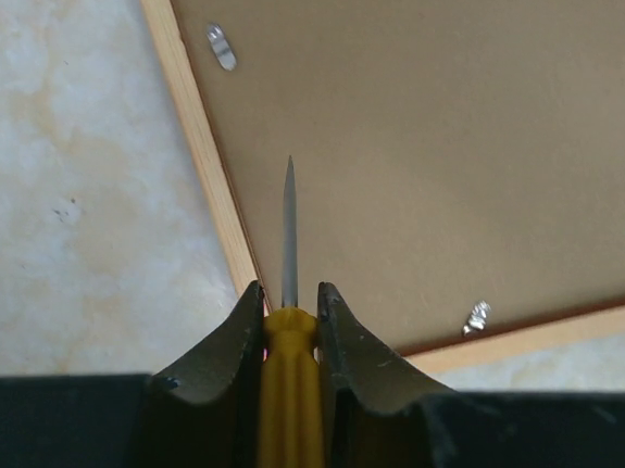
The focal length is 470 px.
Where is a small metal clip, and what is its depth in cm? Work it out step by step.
Location: (221, 47)
Opposite edges: (210, 25), (232, 69)
Apparent size = sqrt((232 - 210)**2 + (69 - 25)**2) = 49 px
Physical size ~ 2.4 cm
Depth = focal length * physical size / apparent size = 470 * 2.4 / 49 = 23.0 cm
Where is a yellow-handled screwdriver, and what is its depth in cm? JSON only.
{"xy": [291, 446], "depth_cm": 8.8}
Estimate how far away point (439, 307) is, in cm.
26.5
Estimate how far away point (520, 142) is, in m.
0.239
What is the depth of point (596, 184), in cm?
24.3
